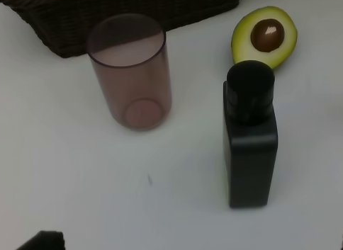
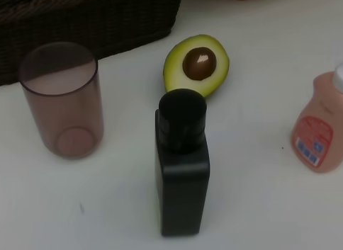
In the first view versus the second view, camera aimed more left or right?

Left

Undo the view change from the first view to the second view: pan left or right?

Left

